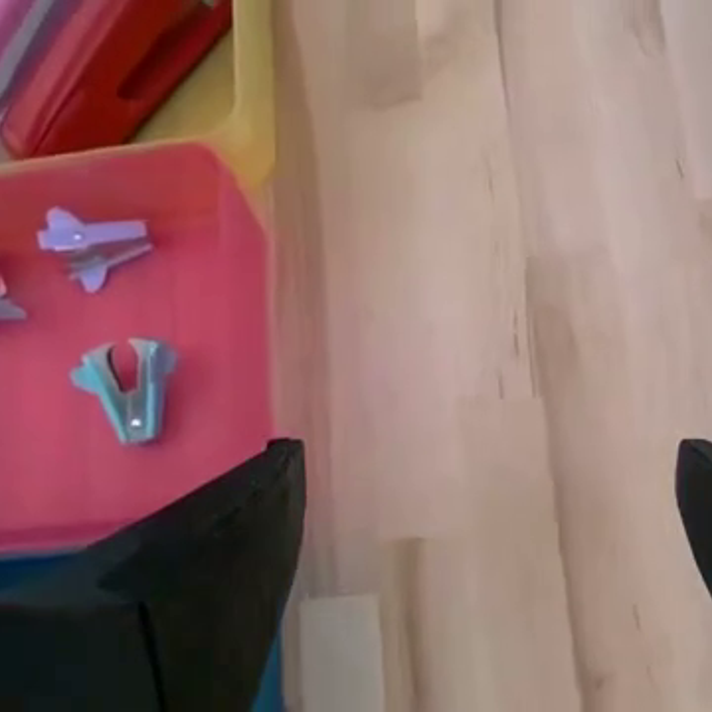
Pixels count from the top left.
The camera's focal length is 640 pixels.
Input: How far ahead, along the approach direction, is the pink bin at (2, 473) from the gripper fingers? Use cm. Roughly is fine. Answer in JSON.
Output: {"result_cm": 22}
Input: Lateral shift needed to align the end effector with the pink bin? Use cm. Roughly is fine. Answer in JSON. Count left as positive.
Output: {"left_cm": 26}
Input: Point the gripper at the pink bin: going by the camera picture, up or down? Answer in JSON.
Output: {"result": "down"}
